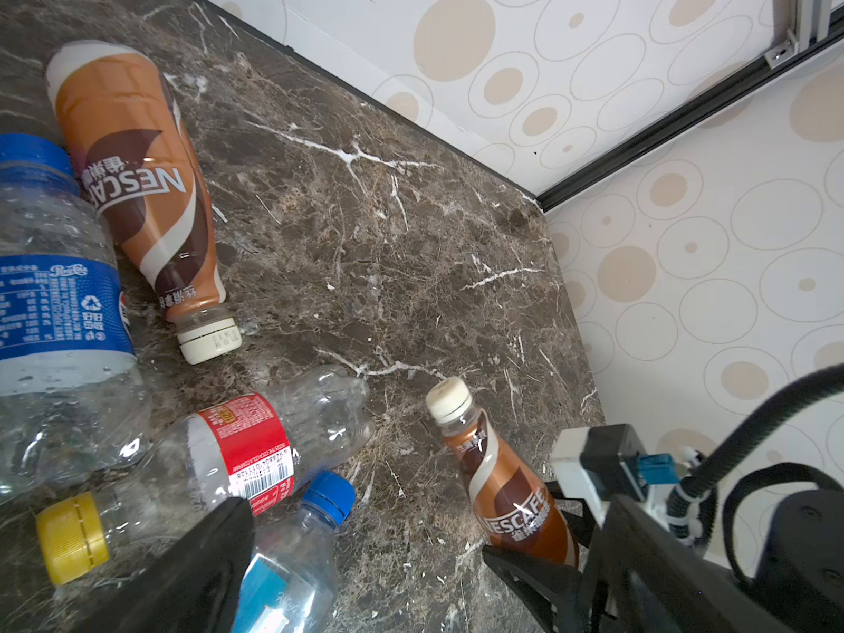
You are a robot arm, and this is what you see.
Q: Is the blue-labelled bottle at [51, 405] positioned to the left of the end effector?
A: yes
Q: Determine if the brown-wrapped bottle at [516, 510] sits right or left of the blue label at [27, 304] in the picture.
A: right
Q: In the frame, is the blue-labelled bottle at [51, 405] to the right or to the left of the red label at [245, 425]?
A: left
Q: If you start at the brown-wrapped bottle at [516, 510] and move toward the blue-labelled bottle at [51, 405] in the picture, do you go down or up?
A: up
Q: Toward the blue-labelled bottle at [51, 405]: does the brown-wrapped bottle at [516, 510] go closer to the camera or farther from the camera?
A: closer
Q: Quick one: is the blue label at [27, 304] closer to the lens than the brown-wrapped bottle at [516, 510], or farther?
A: closer
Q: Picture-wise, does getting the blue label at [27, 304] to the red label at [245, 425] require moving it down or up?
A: down
